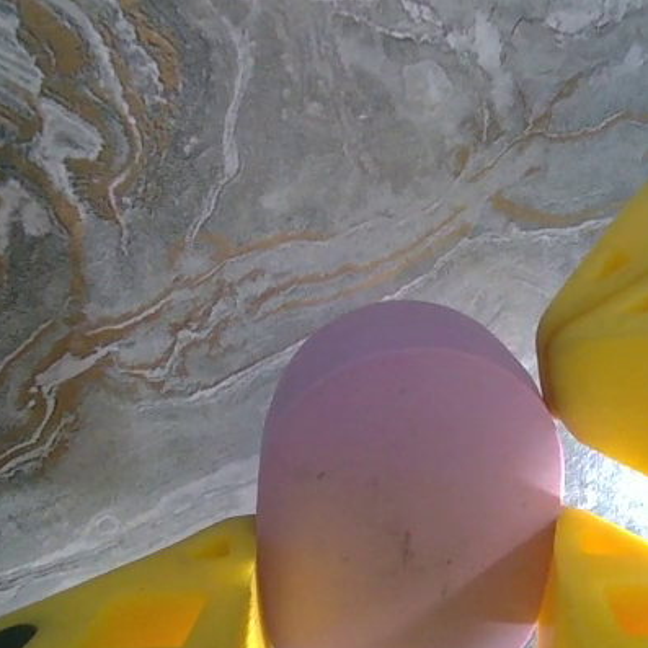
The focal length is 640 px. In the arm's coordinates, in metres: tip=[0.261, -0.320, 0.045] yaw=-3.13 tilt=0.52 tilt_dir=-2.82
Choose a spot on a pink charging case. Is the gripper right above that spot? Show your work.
Pink charging case: pixel (407, 493)
Where the gripper would land: (399, 555)
Error right in the picture ≈ -0.004 m
Error up in the picture ≈ 0.017 m
Picture right, in the arm's axes = (cos(yaw), sin(yaw)) = (cos(-3.13), sin(-3.13)) = (-1.000, -0.012)
Picture up, in the arm's axes = (-sin(yaw), cos(yaw)) = (0.012, -1.000)
Move = error right · picture right + error up · picture up = -0.004 · (-1.000, -0.012) + 0.017 · (0.012, -1.000) = (0.004, -0.017) m
Target = tip + move = (0.261, -0.320) + (0.004, -0.017) = (0.265, -0.337) m
Length of the move = √(0.004² + (-0.017)²) = 0.017 m
Lined up (within 0.02 m)? 0.017 < 0.02, so yes
